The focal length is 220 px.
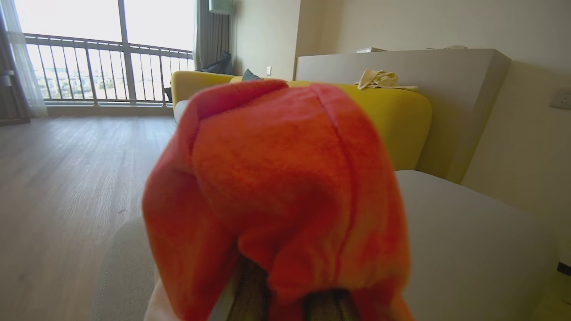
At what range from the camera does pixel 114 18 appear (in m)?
2.62

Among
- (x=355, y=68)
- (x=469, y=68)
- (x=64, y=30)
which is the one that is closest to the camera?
(x=469, y=68)

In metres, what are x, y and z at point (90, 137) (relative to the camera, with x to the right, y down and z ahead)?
(-1.795, -0.214, 1.995)

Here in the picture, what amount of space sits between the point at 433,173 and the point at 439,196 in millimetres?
389

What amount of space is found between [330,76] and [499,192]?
1142 mm

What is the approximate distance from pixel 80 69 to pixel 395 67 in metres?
3.48

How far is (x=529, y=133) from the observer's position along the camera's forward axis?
2.924 ft

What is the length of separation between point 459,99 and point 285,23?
168.0 cm

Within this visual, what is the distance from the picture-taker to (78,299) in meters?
0.63

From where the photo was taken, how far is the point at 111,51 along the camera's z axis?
2715 millimetres

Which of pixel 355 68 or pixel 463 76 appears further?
pixel 355 68

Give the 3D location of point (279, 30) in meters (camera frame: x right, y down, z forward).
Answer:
(-0.055, -1.258, 2.133)

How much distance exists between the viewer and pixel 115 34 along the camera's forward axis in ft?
8.79

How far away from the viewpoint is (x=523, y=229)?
1.754ft

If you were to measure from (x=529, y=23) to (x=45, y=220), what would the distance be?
7.625ft

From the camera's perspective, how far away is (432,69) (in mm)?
997

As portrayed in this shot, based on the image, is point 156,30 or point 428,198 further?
point 156,30

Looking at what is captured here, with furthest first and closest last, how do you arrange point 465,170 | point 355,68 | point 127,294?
point 355,68 > point 465,170 > point 127,294

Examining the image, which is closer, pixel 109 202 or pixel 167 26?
pixel 109 202

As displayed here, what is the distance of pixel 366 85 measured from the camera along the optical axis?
110.3 cm

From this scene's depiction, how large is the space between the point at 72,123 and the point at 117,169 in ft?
5.15

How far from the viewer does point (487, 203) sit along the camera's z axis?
654 millimetres

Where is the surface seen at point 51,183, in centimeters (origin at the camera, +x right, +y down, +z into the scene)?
(-133.4, 13.0, 121.0)
